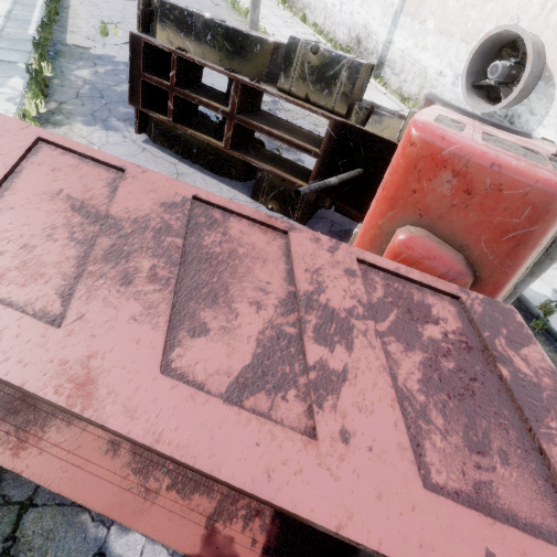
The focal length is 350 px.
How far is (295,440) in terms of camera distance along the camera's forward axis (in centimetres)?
138

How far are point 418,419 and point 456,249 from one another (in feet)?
9.41

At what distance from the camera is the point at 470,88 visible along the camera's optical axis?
10.6 metres

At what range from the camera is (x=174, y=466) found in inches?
156

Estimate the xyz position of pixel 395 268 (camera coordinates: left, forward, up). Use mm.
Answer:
(-722, 2137, 64)

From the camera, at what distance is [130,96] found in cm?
759

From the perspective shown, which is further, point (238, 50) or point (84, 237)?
point (238, 50)

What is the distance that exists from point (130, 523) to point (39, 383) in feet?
9.92

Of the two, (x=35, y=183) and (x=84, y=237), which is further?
(x=35, y=183)

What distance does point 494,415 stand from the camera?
64.1 inches

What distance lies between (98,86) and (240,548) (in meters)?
11.2

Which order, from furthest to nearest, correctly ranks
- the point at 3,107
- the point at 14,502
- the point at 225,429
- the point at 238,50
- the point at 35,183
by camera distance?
the point at 3,107 > the point at 238,50 > the point at 14,502 > the point at 35,183 > the point at 225,429

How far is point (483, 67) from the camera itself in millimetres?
10511

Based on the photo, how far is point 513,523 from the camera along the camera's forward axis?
1342 millimetres

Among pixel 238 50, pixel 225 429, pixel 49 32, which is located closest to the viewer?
pixel 225 429

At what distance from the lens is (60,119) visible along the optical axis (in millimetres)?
8388

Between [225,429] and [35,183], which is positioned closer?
[225,429]

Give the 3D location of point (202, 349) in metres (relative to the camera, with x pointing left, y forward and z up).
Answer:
(0.34, 1.61, -0.31)

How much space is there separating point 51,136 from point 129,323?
5.57 ft

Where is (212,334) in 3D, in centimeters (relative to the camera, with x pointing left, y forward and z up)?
(30, 167, -26)

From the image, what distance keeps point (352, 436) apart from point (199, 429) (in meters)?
0.60

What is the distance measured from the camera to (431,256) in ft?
12.5

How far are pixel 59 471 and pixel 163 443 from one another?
11.0ft
